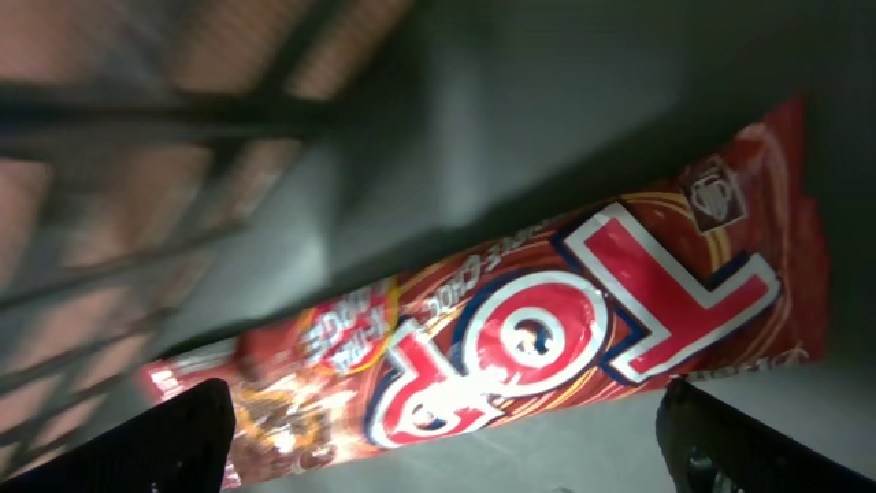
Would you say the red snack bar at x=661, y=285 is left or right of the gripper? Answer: Right
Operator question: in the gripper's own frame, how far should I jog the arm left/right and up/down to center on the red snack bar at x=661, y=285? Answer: Right by 45 mm, then up by 26 mm
